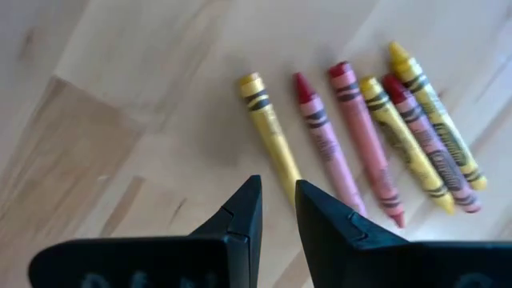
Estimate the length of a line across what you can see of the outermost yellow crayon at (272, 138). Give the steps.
Real size ≈ 1.0 cm
Edge pixels: (263, 143), (284, 134)
Size in pixels = √((284 - 263)² + (143 - 134)²) = 23 px
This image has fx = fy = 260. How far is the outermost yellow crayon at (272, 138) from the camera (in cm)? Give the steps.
Distance = focal length · real size / size in pixels = 260 · 1.0 / 23 = 11.3 cm
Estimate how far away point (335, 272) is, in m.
0.067
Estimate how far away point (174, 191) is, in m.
0.118
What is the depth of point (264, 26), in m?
0.105
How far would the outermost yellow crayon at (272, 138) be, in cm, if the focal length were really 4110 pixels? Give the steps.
Distance = focal length · real size / size in pixels = 4110 · 1.0 / 23 = 178.7 cm
